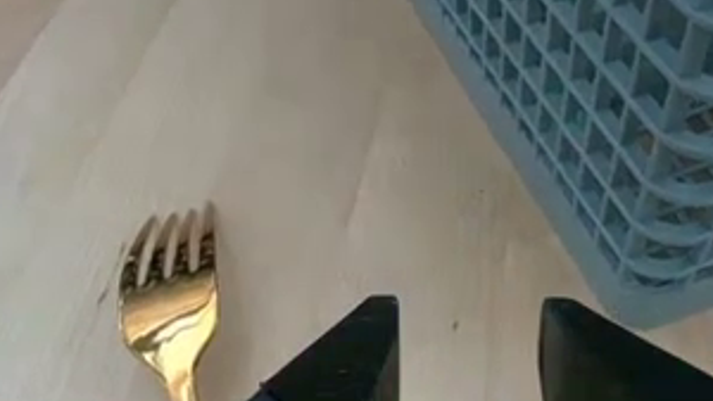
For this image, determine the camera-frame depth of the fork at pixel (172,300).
Depth: 20.4 centimeters.
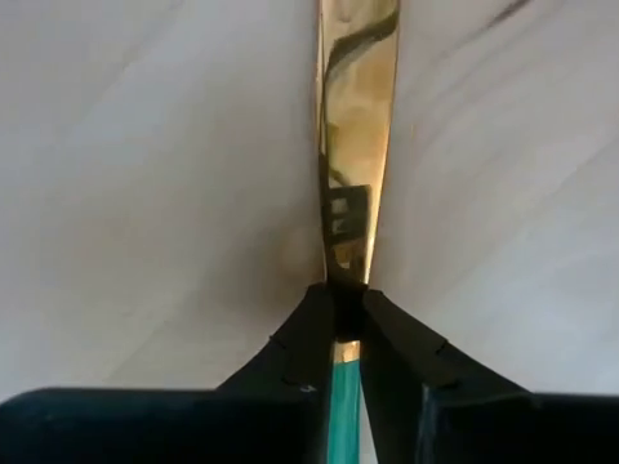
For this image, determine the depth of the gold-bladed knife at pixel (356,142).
Depth: 9.0 centimeters.
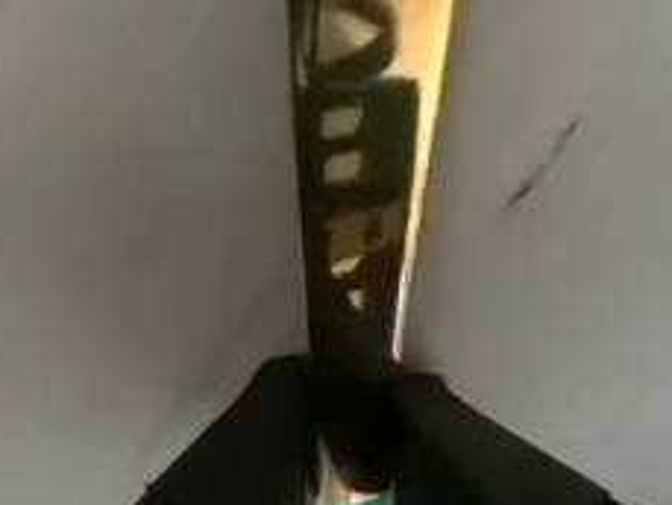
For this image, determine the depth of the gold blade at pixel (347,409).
Depth: 9.7 centimeters.
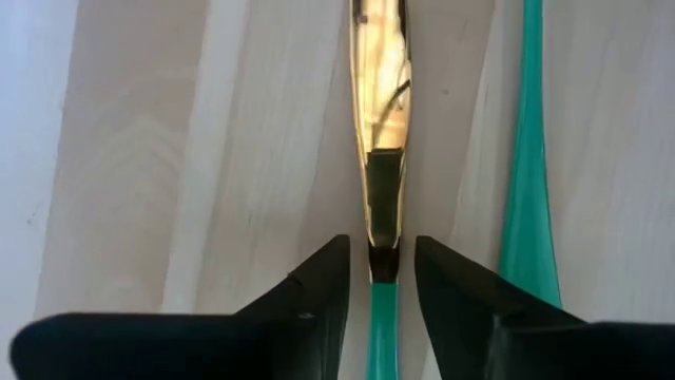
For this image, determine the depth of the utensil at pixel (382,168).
Depth: 10.6 centimeters.
